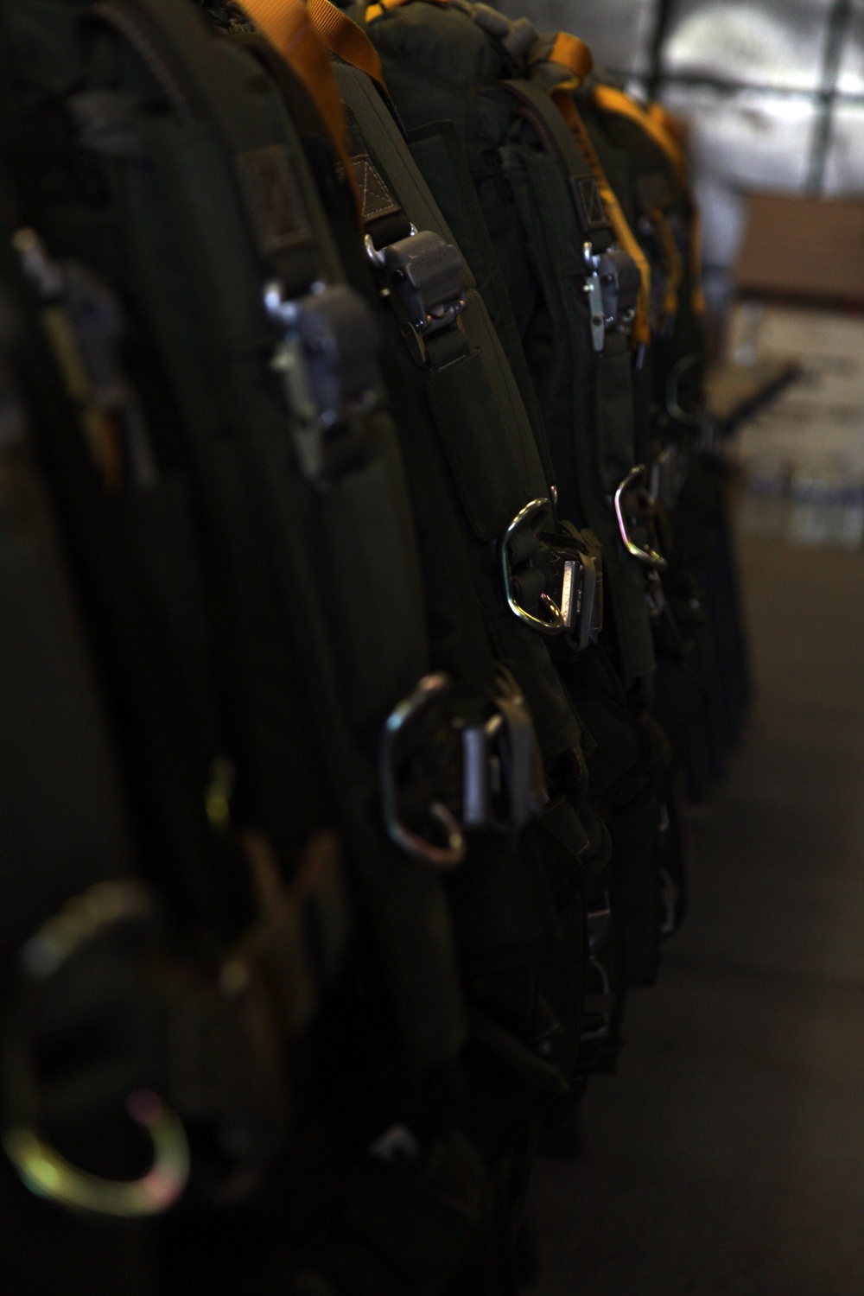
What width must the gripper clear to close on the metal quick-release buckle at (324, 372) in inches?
approx. 1.8 in
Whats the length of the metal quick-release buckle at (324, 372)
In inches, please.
approx. 3.5 in
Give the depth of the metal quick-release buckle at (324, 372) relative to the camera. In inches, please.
approx. 33.4 in
